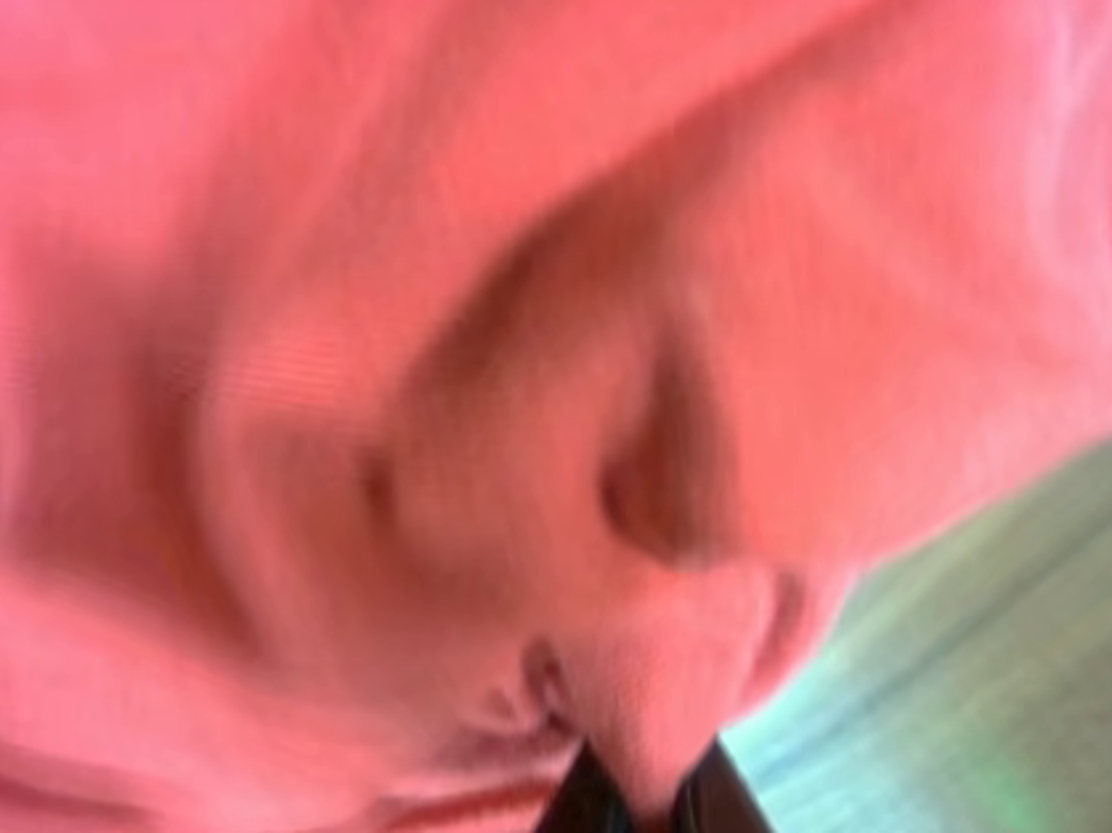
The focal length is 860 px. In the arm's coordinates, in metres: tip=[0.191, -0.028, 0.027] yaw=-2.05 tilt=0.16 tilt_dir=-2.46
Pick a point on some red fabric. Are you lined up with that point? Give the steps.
Red fabric: at (441, 324)
Spot straight below the gripper: (631, 582)
Offset right in the picture ≈ -0.023 m
Offset up in the picture ≈ 0.039 m
Picture right, in the arm's axes = (cos(yaw), sin(yaw)) = (cos(-2.05), sin(-2.05)) = (-0.461, -0.887)
Picture up, in the arm's axes = (-sin(yaw), cos(yaw)) = (0.887, -0.461)
Move = offset right × picture right + offset up × picture up = -0.023 × (-0.461, -0.887) + 0.039 × (0.887, -0.461) = (0.045, 0.002) m
New position = tip + move = (0.191, -0.028) + (0.045, 0.002) = (0.236, -0.026) m
Length of the move = √(0.045² + 0.002²) = 0.045 m
Lined up (within 0.02 m)? 0.045 ≥ 0.02, so no
